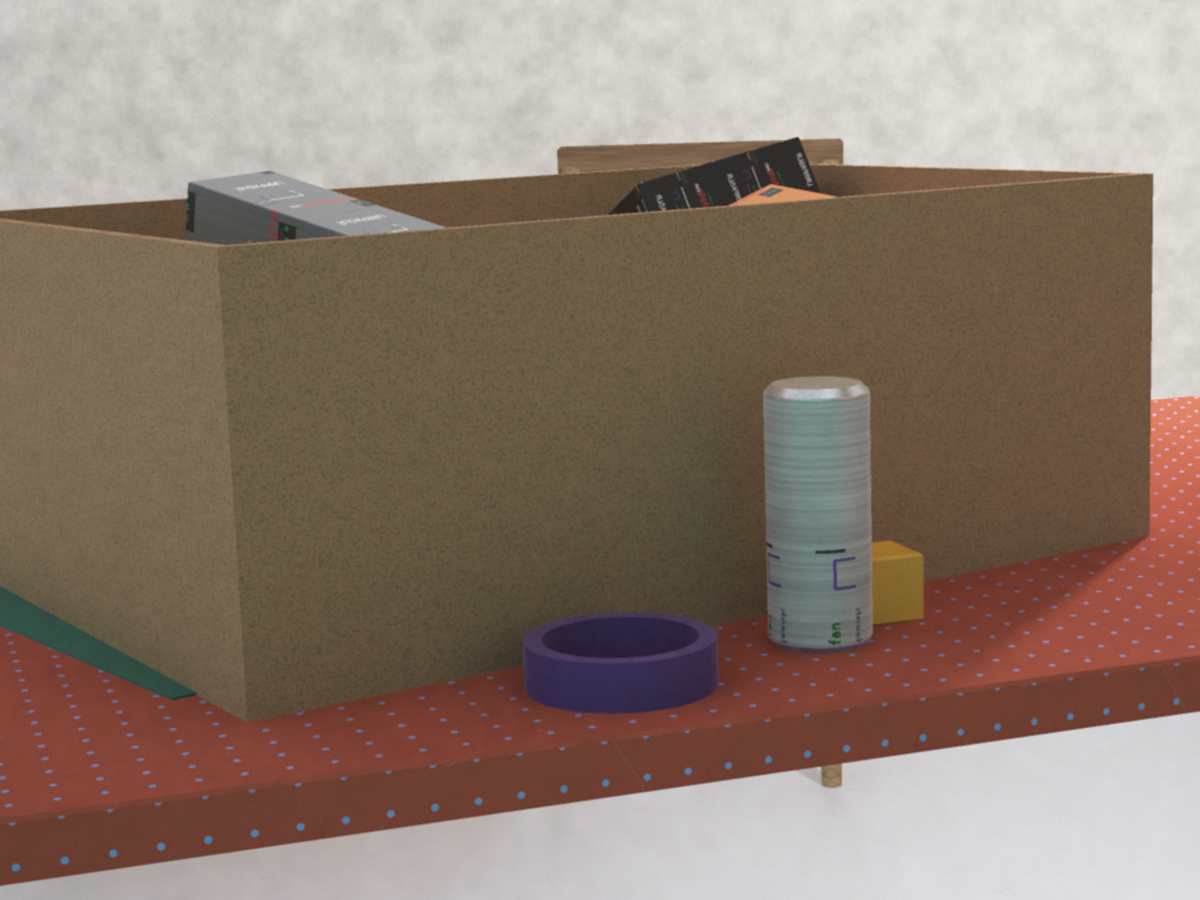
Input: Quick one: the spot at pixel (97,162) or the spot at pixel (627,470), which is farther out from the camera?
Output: the spot at pixel (97,162)
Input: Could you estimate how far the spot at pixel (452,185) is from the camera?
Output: 148.0 centimeters
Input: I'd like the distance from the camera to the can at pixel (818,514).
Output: 107.5 centimeters
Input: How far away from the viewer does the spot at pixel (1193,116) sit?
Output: 371.2 centimeters
